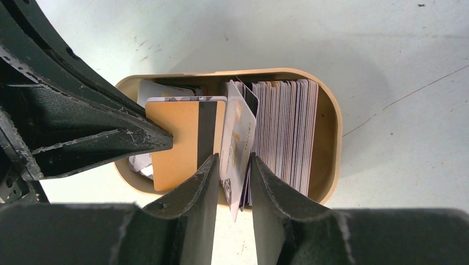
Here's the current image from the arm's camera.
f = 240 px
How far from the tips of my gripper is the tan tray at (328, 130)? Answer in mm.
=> 62 mm
